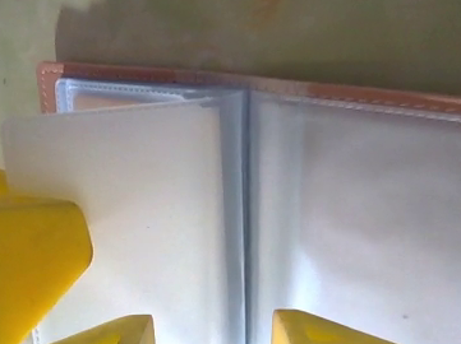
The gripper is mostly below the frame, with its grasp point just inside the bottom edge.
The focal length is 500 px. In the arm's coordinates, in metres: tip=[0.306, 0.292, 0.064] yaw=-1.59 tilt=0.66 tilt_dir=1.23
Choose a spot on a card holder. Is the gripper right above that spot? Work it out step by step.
Card holder: pixel (432, 223)
Going straight down, the gripper lands at: (302, 258)
Offset right in the image ≈ 0.028 m
Offset up in the image ≈ 0.016 m
Image right, in the arm's axes = (cos(yaw), sin(yaw)) = (cos(-1.59), sin(-1.59)) = (-0.019, -1.000)
Image up, in the arm's axes = (-sin(yaw), cos(yaw)) = (1.000, -0.019)
Move = offset right × image right + offset up × image up = 0.028 × (-0.019, -1.000) + 0.016 × (1.000, -0.019) = (0.015, -0.028) m
New position = tip + move = (0.306, 0.292) + (0.015, -0.028) = (0.321, 0.264) m
Distance to move = √(0.015² + (-0.028)²) = 0.032 m
Lined up (within 0.02 m)? 0.032 ≥ 0.02, so no
